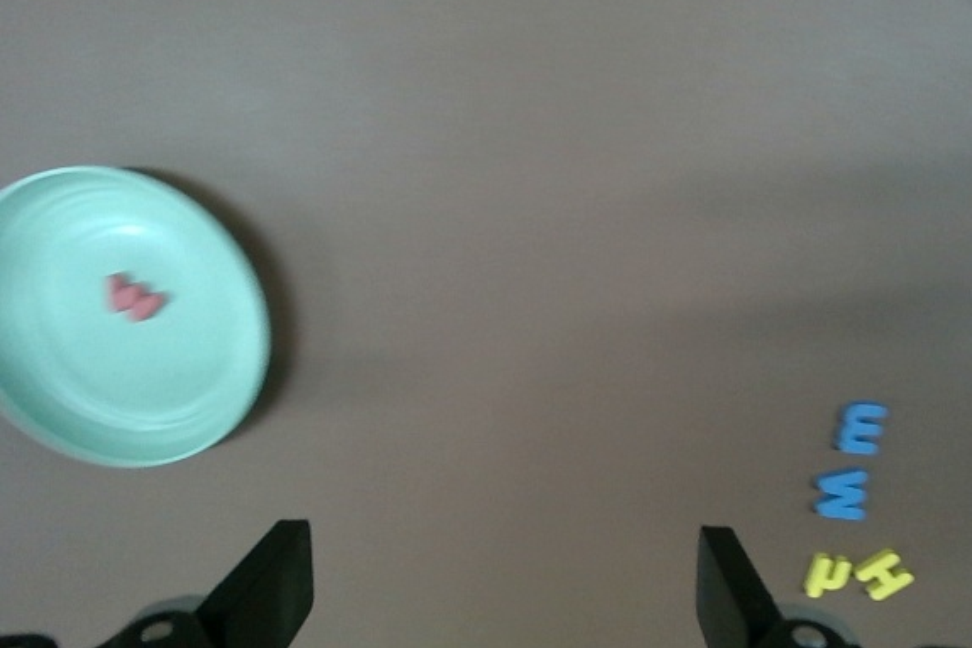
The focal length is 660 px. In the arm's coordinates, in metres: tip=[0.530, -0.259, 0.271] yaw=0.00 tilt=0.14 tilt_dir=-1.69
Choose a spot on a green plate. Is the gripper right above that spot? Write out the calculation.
Green plate: at (114, 386)
Where the gripper would land: (537, 310)
Gap right in the picture ≈ -0.293 m
Gap up in the picture ≈ -0.048 m
Picture right, in the arm's axes = (cos(yaw), sin(yaw)) = (cos(0.00), sin(0.00)) = (1.000, 0.000)
Picture up, in the arm's axes = (-sin(yaw), cos(yaw)) = (0.000, 1.000)
Move = gap right × picture right + gap up × picture up = -0.293 × (1.000, 0.000) + (-0.048) × (0.000, 1.000) = (-0.293, -0.048) m
Goal = tip + move = (0.530, -0.259) + (-0.293, -0.048) = (0.237, -0.307) m
Length of the move = √((-0.293)² + (-0.048)²) = 0.297 m
Lined up (within 0.02 m)? 0.297 ≥ 0.02, so no
